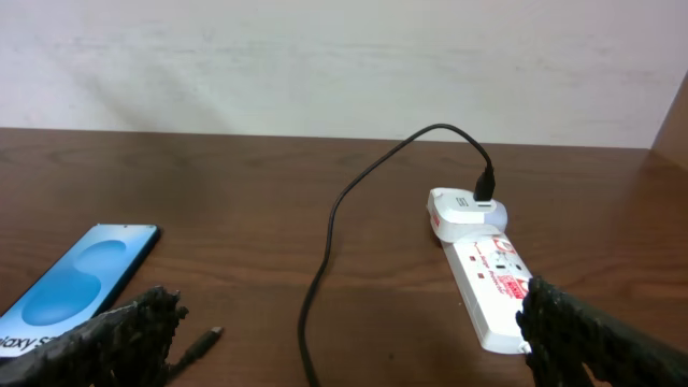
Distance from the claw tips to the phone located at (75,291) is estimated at 31.6 cm.
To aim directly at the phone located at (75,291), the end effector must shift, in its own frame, down.
